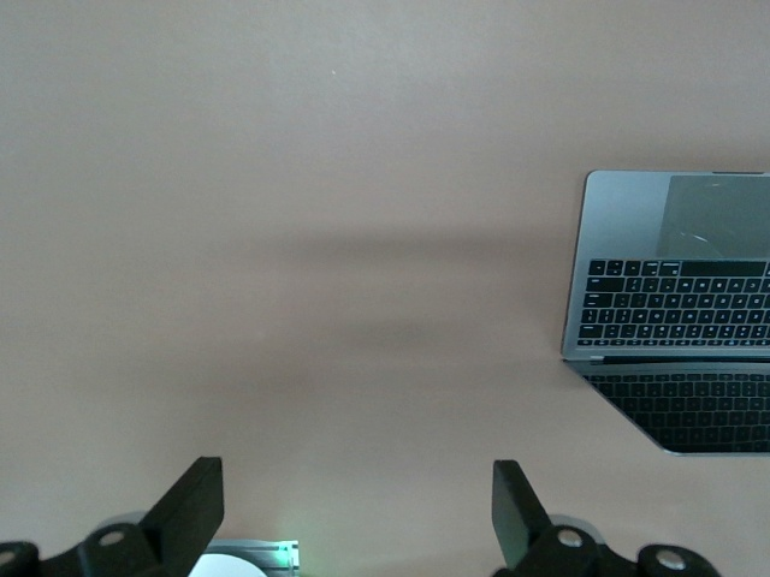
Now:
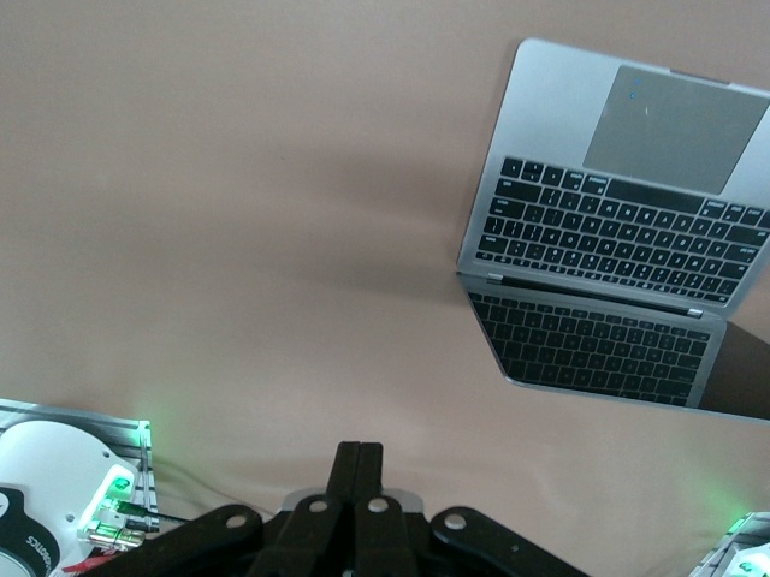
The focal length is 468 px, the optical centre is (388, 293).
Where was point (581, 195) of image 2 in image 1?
[659, 278]
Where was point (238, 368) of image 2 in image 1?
[377, 477]
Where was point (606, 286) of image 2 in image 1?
[696, 349]
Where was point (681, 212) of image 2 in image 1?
[749, 276]
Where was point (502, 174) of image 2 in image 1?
[590, 274]
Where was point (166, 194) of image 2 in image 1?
[311, 337]
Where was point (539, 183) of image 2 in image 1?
[622, 275]
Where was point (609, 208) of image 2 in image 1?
[685, 284]
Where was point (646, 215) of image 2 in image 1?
[719, 284]
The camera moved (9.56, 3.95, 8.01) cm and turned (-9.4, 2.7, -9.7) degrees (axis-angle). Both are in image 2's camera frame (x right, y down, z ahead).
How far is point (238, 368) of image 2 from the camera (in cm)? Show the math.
Same point in image 1: (377, 477)
Lens distortion: small
With the camera's turn undone = (377, 477) rotated by (9.4, -2.7, 9.7) degrees = (333, 388)
Parallax in x = 333 - 238 = 95 px
Pixels from centre = 333 - 388 = -55 px
Depth = (focal length · move right - pixels from centre · move ahead) / parallax = (468 · 9.56 - (-55) · 8.01) / 95 = (4474.08 - (-440.55)) / 95 = 4914.63 / 95 = 51.7 cm
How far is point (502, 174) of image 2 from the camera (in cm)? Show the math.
Same point in image 1: (590, 274)
Lens distortion: small
With the camera's turn undone = (590, 274) rotated by (9.4, -2.7, 9.7) degrees = (574, 230)
Parallax in x = 574 - 502 = 72 px
Pixels from centre = 574 - 388 = 186 px
Depth = (focal length · move right - pixels from centre · move ahead) / parallax = (468 · 9.56 - 186 · 8.01) / 72 = (4474.08 - 1489.86) / 72 = 2984.22 / 72 = 41.4 cm
